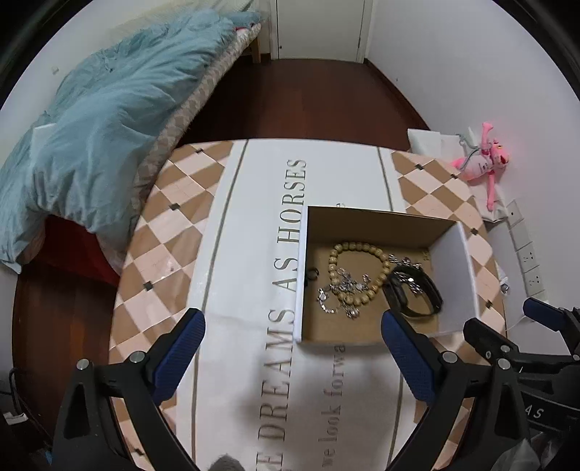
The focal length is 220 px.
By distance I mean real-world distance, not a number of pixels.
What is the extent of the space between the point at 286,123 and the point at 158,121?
2.849 feet

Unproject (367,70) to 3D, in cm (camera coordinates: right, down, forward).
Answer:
(74.2, -170.4, 155.8)

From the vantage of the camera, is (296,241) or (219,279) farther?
(296,241)

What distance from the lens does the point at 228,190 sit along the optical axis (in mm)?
302

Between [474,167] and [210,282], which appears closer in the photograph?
[210,282]

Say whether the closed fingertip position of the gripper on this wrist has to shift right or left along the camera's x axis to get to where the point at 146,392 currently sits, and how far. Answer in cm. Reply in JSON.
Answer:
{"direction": "left", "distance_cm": 4.6}

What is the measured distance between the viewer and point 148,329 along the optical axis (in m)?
0.216

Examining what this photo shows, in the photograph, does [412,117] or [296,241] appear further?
[412,117]

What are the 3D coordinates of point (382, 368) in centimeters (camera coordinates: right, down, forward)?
(10.0, 13.3, 20.1)

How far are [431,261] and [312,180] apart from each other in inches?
7.87

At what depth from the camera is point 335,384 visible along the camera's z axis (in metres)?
0.196

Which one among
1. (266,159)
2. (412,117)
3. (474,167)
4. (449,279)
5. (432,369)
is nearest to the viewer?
(432,369)

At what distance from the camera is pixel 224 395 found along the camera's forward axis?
190mm

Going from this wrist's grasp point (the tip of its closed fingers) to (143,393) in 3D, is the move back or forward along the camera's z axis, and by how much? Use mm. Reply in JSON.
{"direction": "back", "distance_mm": 83}

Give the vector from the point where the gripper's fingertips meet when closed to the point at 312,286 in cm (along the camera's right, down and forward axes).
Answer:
(2.4, 0.9, 11.0)

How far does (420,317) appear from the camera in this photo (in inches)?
8.71

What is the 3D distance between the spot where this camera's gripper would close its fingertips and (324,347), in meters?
0.115

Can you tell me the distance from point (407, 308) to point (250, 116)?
4.175 ft

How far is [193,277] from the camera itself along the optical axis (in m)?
0.247

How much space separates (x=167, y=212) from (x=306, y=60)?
2239mm

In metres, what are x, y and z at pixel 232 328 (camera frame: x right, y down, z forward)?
(-0.063, 0.089, 0.222)

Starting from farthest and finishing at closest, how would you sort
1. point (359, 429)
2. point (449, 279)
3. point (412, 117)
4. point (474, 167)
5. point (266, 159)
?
point (412, 117) > point (474, 167) > point (266, 159) > point (449, 279) > point (359, 429)

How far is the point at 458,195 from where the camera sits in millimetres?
303

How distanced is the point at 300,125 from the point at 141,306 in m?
1.132

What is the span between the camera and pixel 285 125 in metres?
1.071

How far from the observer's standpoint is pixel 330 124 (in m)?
1.079

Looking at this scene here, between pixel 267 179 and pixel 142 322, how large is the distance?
259 mm
